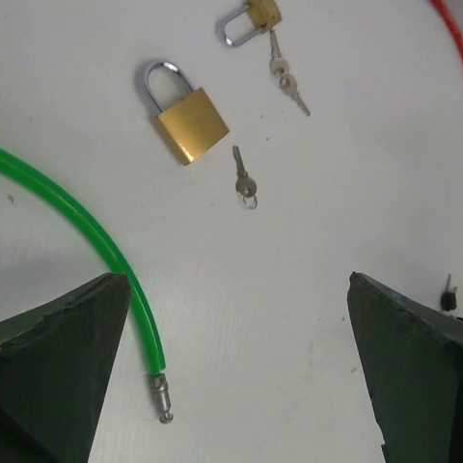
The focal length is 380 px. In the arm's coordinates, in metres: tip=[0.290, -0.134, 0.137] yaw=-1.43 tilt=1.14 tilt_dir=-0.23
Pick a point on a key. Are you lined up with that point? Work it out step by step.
Key: pixel (287, 82)
Spot straight below the gripper: (121, 282)
Gap right in the picture ≈ 0.147 m
Gap up in the picture ≈ 0.187 m
Picture right, in the arm's axes = (cos(yaw), sin(yaw)) = (cos(-1.43), sin(-1.43)) = (0.140, -0.990)
Picture up, in the arm's axes = (-sin(yaw), cos(yaw)) = (0.990, 0.140)
Move = gap right * picture right + gap up * picture up = 0.147 * (0.140, -0.990) + 0.187 * (0.990, 0.140) = (0.206, -0.119) m
Goal = tip + move = (0.290, -0.134) + (0.206, -0.119) = (0.496, -0.253) m
Length of the move = sqrt(0.206^2 + (-0.119)^2) = 0.238 m
Lined up (within 0.02 m)? 0.238 >= 0.02, so no
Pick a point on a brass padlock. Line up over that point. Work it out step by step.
Brass padlock: pixel (191, 125)
Spot straight below the gripper: (121, 282)
Gap right in the picture ≈ 0.038 m
Gap up in the picture ≈ 0.111 m
Picture right, in the arm's axes = (cos(yaw), sin(yaw)) = (cos(-1.43), sin(-1.43)) = (0.140, -0.990)
Picture up, in the arm's axes = (-sin(yaw), cos(yaw)) = (0.990, 0.140)
Move = gap right * picture right + gap up * picture up = 0.038 * (0.140, -0.990) + 0.111 * (0.990, 0.140) = (0.115, -0.022) m
Goal = tip + move = (0.290, -0.134) + (0.115, -0.022) = (0.405, -0.156) m
Length of the move = sqrt(0.115^2 + (-0.022)^2) = 0.117 m
Lined up already (within 0.02 m)? 0.117 >= 0.02, so no
